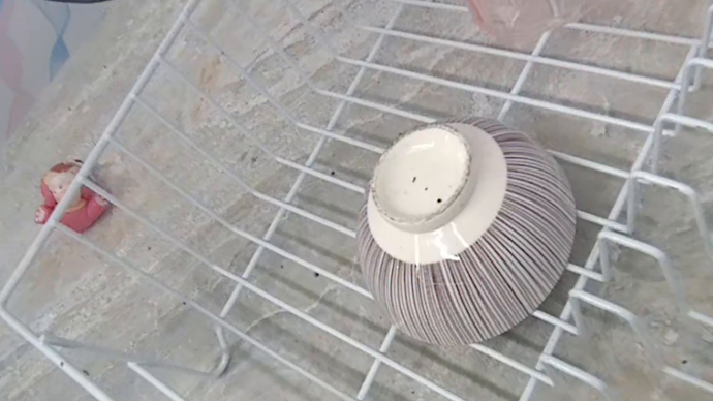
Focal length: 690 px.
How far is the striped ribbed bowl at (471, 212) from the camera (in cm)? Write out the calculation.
Physical span ≈ 10.2 cm
Edge pixels: (439, 345), (492, 120)
Span in pixels = sqrt((492 - 439)^2 + (345 - 120)^2) = 231 px
Distance = focal length * physical span / span in pixels = 690 * 10.2 / 231 = 30.5 cm
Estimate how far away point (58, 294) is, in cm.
52.1
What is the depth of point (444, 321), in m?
0.320
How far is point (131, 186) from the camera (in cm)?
53.7
